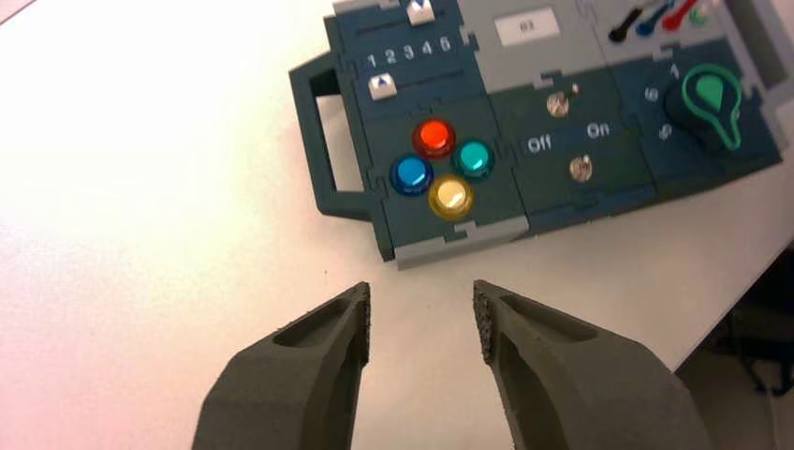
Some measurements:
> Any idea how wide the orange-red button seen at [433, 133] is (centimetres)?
3.1
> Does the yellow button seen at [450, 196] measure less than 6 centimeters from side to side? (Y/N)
Y.
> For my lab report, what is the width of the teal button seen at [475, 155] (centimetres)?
2.7
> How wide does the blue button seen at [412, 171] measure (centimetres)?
3.1
